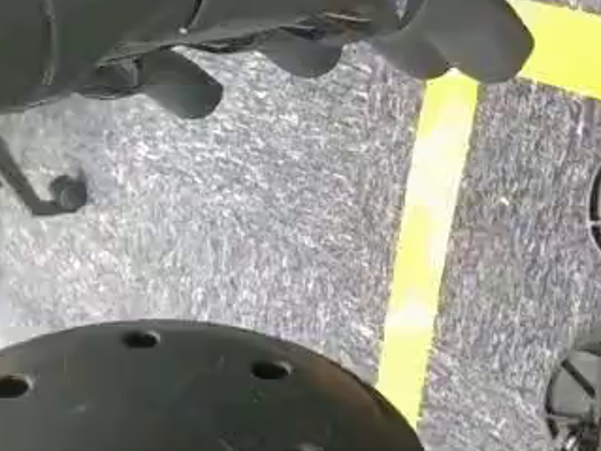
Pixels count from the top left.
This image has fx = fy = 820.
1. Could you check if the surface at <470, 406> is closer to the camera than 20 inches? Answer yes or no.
no
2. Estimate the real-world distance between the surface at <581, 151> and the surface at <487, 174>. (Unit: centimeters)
10.3 centimeters
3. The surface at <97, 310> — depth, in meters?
1.496 meters
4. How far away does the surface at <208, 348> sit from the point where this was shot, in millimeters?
191 millimeters
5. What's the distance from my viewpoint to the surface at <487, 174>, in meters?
0.760 meters
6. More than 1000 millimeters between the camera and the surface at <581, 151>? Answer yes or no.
no
